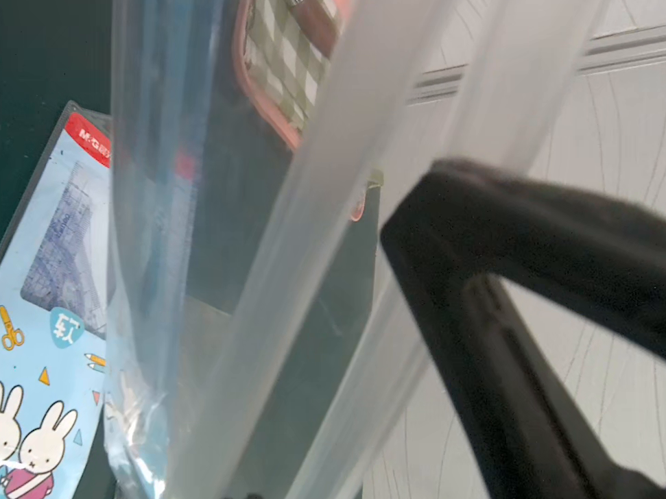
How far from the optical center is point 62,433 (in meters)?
0.197

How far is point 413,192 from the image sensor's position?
3.16 inches

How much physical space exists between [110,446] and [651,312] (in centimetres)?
25.7

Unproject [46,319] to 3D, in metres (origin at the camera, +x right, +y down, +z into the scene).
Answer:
(-0.135, 0.031, 0.195)

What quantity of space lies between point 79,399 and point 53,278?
58 millimetres

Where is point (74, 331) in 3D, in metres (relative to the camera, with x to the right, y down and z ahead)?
(-0.129, 0.038, 0.207)

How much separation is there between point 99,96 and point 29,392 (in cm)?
14.9

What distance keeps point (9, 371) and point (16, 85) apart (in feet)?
0.403

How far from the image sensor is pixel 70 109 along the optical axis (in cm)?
21.6

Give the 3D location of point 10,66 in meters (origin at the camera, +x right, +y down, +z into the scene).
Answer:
(-0.147, -0.079, 0.188)

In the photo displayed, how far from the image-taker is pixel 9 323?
0.586ft

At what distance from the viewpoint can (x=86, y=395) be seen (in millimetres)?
211

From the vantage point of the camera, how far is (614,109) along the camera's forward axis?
28.05 inches

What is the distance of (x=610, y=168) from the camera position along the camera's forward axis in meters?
0.700

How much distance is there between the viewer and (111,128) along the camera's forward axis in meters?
0.240

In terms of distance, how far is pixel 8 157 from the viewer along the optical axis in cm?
18.6

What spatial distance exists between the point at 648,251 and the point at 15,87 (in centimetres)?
23.2
